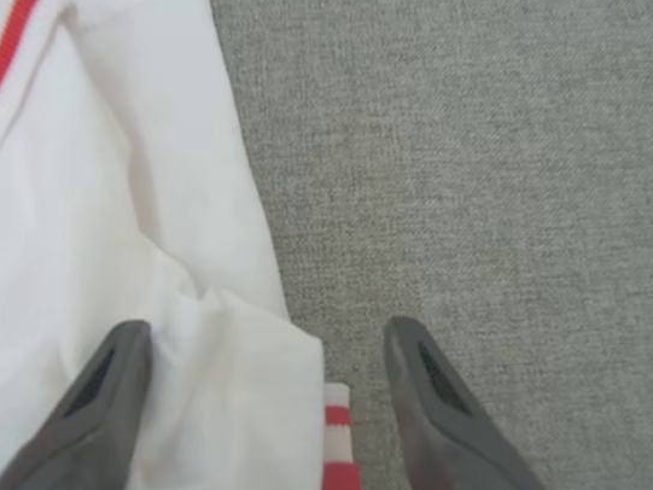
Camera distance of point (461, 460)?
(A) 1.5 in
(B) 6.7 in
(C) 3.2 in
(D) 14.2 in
(C) 3.2 in
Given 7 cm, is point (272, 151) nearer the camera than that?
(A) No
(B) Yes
(A) No
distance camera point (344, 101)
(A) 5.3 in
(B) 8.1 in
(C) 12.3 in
(A) 5.3 in
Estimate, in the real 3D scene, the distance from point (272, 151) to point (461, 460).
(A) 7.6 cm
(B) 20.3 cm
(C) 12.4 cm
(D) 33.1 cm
(A) 7.6 cm
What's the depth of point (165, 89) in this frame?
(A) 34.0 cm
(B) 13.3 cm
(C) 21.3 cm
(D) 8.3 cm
(B) 13.3 cm
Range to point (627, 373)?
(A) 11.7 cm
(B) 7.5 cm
(A) 11.7 cm
